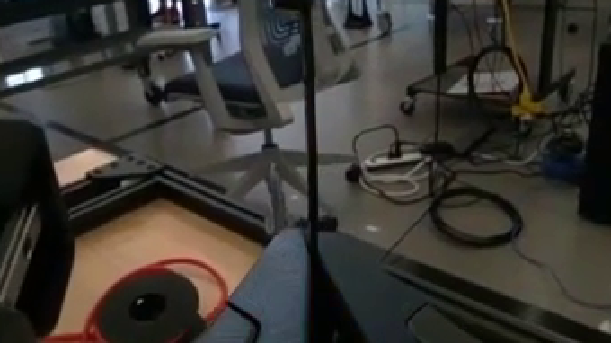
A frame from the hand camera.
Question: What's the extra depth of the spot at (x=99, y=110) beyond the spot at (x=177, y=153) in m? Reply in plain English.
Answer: Depth difference is 0.63 meters.

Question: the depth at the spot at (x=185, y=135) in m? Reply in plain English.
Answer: About 2.75 meters.

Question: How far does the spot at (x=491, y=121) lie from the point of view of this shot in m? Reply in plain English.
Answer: Estimated at 2.66 meters.

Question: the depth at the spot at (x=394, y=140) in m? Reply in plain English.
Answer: It's about 2.58 meters away.

